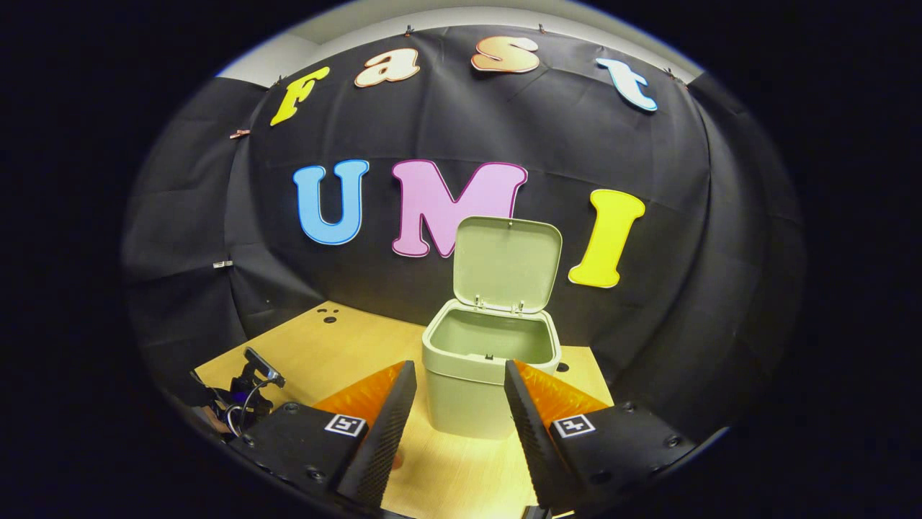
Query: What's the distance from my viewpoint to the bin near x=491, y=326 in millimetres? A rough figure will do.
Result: 475
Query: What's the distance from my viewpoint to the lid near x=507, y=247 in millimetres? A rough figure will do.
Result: 401
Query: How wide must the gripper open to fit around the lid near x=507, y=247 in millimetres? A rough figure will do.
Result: 189
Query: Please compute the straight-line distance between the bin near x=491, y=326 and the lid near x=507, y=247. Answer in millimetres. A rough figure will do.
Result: 197
